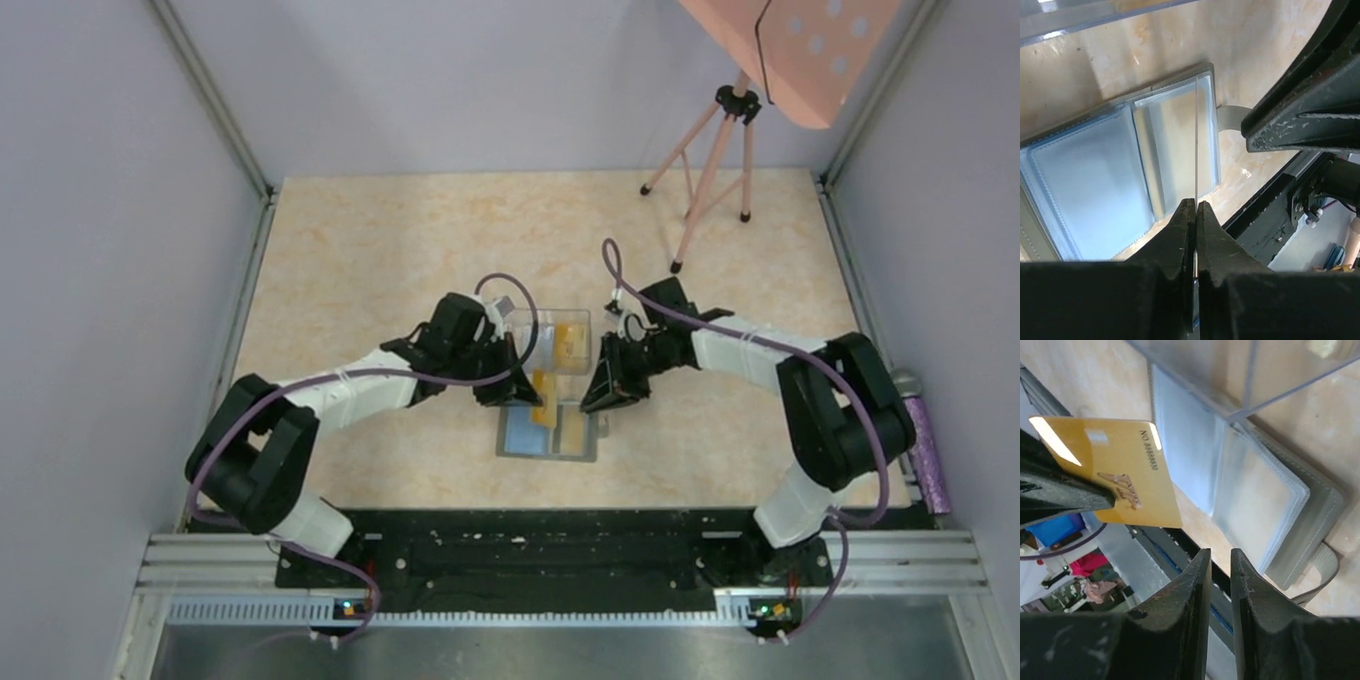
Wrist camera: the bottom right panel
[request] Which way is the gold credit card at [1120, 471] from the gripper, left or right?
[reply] left
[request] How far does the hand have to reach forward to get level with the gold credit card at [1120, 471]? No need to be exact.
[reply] about 3 centimetres
